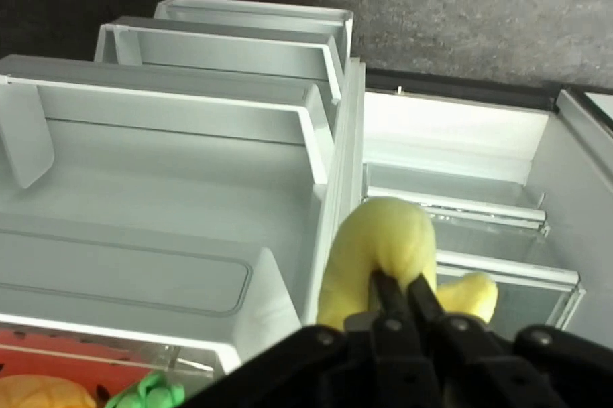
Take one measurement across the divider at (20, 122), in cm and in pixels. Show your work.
True size ≈ 13.0 cm
Edge pixels: (7, 78), (38, 178)
Apparent size = √((38 - 7)² + (178 - 78)²) = 105 px
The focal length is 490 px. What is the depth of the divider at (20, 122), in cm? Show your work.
Distance = focal length · true size / apparent size = 490 · 13.0 / 105 = 60.7 cm
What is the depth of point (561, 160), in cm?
115.1
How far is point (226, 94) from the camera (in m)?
0.541
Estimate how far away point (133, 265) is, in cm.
29.8
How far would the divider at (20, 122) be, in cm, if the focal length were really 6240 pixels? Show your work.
Distance = focal length · true size / apparent size = 6240 · 13.0 / 105 = 772.6 cm
